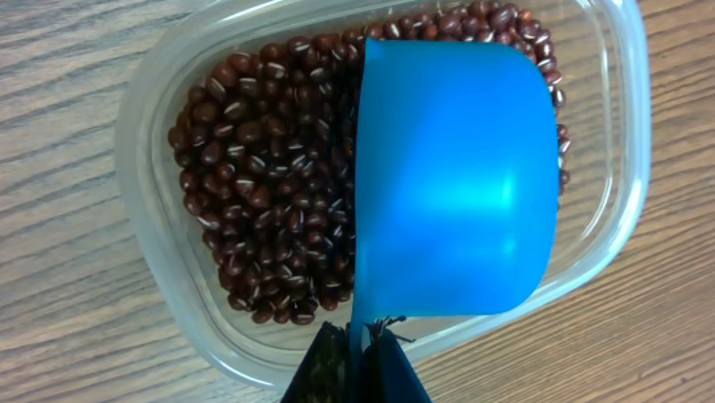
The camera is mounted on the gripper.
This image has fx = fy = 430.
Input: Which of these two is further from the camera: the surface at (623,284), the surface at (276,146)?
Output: The surface at (623,284)
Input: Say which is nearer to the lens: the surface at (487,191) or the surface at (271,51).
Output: The surface at (487,191)
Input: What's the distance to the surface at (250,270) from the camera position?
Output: Approx. 5.5 inches
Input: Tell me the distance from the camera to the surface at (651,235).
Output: Approx. 10.1 inches
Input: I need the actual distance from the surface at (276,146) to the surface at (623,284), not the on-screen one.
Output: Approx. 9.3 inches
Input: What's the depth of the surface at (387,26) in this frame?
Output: Approx. 5.8 inches
